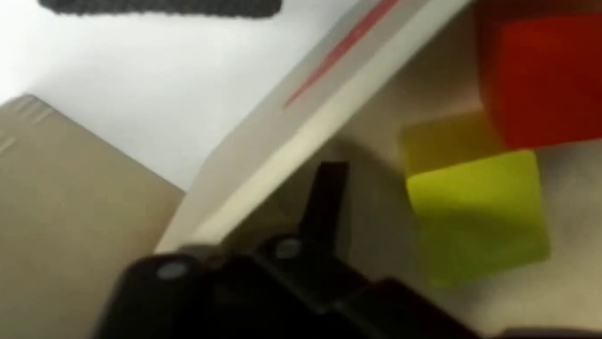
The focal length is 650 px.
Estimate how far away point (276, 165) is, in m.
0.110
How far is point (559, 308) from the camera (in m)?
0.198
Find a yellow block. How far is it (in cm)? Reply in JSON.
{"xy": [473, 182], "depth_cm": 14.8}
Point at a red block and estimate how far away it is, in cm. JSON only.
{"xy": [555, 33], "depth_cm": 12.9}
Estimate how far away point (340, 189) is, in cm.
14.1
